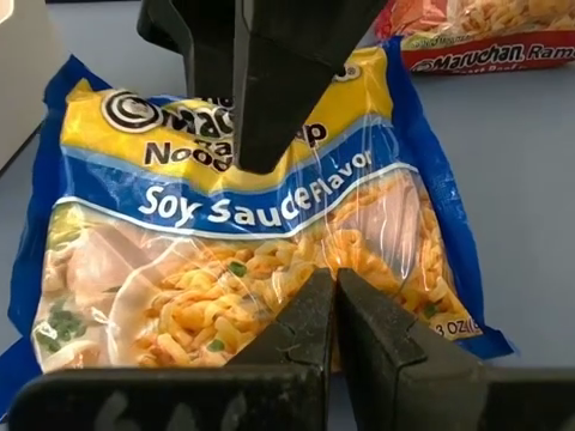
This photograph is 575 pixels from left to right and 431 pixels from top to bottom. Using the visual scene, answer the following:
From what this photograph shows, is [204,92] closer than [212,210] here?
No

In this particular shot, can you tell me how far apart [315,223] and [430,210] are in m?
0.037

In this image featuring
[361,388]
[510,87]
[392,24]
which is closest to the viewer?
[361,388]

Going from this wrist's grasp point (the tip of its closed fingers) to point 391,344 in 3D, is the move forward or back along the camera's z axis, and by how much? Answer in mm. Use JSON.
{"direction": "back", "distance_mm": 45}

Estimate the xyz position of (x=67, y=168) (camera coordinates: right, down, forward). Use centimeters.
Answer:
(-6.3, -1.3, 11.2)

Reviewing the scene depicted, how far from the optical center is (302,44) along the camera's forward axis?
0.090 meters

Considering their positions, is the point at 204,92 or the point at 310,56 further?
the point at 204,92

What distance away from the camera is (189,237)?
0.106 m

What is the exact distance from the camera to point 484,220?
0.133 m

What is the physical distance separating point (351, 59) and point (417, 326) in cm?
9.6

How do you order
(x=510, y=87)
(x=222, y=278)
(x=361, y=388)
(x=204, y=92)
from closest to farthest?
(x=361, y=388) → (x=222, y=278) → (x=204, y=92) → (x=510, y=87)

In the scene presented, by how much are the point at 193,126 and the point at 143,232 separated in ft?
0.121

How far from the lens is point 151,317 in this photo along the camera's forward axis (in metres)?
0.096

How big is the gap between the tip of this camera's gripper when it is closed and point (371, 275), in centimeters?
1.1

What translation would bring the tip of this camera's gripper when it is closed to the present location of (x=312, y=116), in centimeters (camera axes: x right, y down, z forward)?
(-0.5, -5.1, 1.4)

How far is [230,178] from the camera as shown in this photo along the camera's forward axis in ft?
0.373

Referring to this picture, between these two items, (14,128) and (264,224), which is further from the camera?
(14,128)

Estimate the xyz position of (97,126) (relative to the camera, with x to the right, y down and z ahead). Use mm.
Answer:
(-57, -27, 117)

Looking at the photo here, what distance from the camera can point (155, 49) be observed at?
22.5 cm

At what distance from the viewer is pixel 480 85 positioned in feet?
0.604

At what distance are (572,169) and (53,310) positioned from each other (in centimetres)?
18.0

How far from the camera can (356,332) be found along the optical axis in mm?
79

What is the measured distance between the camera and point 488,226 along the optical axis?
0.132 metres

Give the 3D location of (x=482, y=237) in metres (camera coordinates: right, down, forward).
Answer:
(0.066, 0.008, 0.129)

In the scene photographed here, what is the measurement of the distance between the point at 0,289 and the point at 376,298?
0.122 metres

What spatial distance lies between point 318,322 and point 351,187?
0.177 ft

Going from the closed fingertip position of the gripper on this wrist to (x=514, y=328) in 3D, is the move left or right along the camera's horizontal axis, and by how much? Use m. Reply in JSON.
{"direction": "right", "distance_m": 0.052}
